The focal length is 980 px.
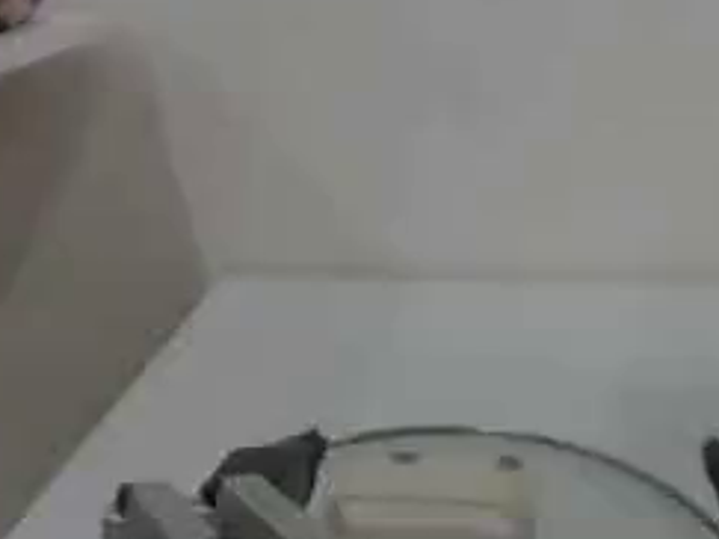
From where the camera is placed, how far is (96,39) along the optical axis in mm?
708

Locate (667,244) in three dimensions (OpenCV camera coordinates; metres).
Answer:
(0.232, -0.019, 0.714)

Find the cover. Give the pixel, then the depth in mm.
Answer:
(421, 496), 460 mm

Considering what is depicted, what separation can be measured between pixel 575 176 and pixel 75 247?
0.40 meters

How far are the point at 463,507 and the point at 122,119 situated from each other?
17.89 inches

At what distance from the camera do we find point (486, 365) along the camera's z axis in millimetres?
616

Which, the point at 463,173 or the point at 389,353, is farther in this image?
the point at 463,173

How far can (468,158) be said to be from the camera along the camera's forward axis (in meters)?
0.72

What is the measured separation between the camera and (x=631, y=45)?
673 mm

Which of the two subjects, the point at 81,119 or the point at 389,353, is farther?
the point at 81,119

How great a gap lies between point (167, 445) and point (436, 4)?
0.35m

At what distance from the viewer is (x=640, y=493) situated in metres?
0.48

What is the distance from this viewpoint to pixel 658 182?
2.300 feet

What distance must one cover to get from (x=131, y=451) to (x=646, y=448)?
0.28 m

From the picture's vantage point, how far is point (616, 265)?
2.382 ft

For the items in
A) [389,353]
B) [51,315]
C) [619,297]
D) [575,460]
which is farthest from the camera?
[51,315]

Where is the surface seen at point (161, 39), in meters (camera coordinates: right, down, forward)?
(-0.146, -0.172, 0.742)

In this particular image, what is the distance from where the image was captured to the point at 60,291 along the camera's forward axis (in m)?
0.83
